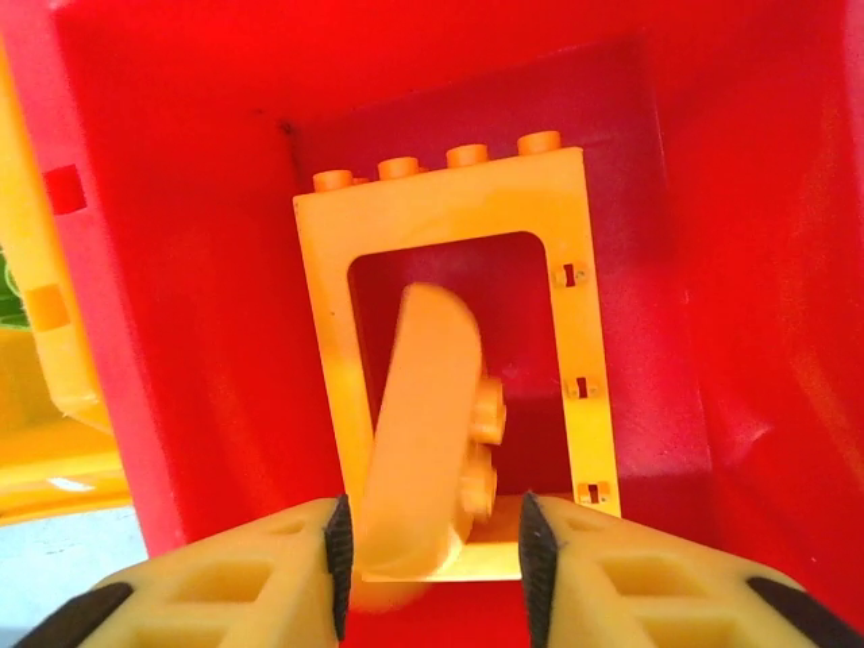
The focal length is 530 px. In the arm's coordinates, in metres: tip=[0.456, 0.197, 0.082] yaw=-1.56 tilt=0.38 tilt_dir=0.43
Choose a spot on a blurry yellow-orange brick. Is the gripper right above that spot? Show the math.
Blurry yellow-orange brick: pixel (420, 420)
Spot straight below the gripper: (449, 479)
Gap right in the image ≈ -0.008 m
Gap up in the image ≈ 0.011 m
Image right, in the arm's axes = (cos(yaw), sin(yaw)) = (cos(-1.56), sin(-1.56)) = (0.011, -1.000)
Image up, in the arm's axes = (-sin(yaw), cos(yaw)) = (1.000, 0.011)
Move = gap right × image right + gap up × image up = -0.008 × (0.011, -1.000) + 0.011 × (1.000, 0.011) = (0.011, 0.008) m
New position = tip + move = (0.456, 0.197) + (0.011, 0.008) = (0.467, 0.205) m
Length of the move = √(0.011² + 0.008²) = 0.014 m
Lined up (within 0.02 m)? 0.014 < 0.02, so yes
